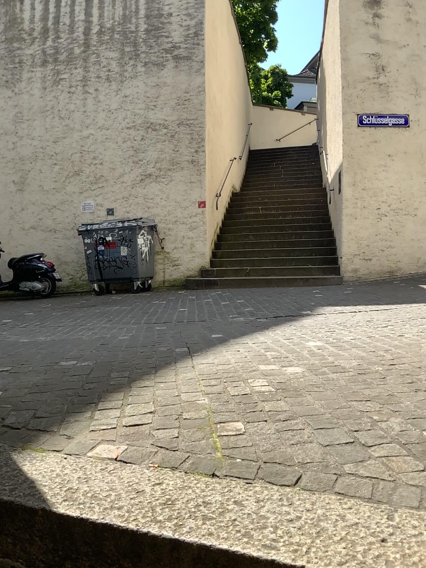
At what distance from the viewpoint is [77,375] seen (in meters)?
2.39

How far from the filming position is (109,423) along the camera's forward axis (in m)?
1.73

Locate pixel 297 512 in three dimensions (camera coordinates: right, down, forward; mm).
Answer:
(196, 541, 1112)

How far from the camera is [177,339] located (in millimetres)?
3270

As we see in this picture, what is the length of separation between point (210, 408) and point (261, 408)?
0.20 m

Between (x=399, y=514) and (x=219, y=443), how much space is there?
0.59 m

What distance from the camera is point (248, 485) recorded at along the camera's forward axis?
1.25 m

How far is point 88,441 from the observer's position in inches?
62.1

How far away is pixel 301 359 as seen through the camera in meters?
2.53

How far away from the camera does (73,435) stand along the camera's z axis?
1.64 m

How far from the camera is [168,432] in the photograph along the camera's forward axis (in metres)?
1.62

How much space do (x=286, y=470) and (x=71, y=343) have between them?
2.27 metres

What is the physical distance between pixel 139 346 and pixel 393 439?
1928mm

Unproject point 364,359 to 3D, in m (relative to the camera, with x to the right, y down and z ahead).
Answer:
(0.78, 0.40, 2.47)

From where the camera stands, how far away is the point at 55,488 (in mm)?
1276

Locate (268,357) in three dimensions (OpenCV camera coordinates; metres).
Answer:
(0.30, 0.41, 2.60)

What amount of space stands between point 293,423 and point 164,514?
658 millimetres

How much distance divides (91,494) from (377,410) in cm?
105
